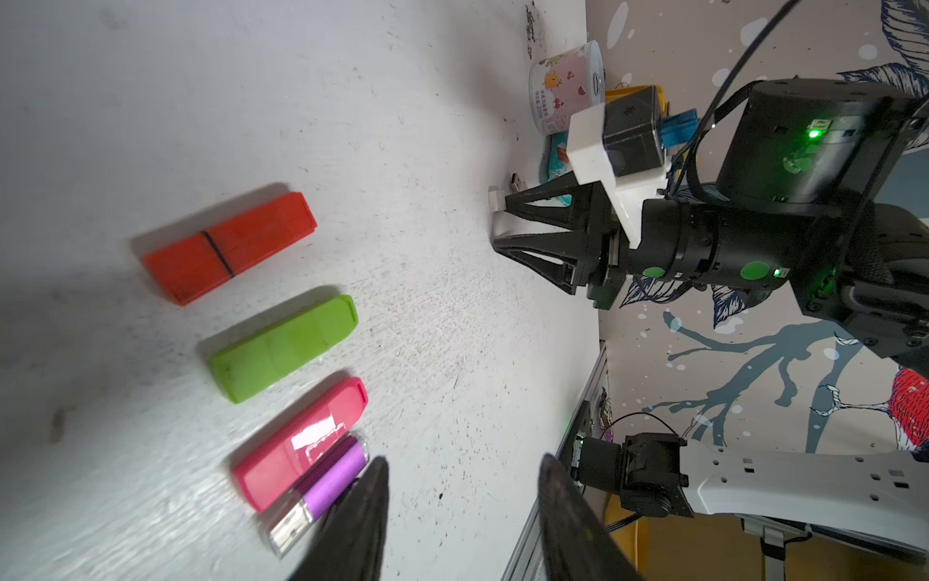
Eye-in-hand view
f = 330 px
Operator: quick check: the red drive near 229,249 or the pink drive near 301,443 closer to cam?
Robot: the red drive
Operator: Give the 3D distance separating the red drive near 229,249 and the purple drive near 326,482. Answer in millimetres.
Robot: 100 millimetres
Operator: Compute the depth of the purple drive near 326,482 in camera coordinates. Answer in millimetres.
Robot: 143 millimetres
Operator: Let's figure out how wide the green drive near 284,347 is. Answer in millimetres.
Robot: 20 millimetres
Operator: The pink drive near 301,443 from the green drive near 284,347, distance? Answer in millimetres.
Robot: 38 millimetres
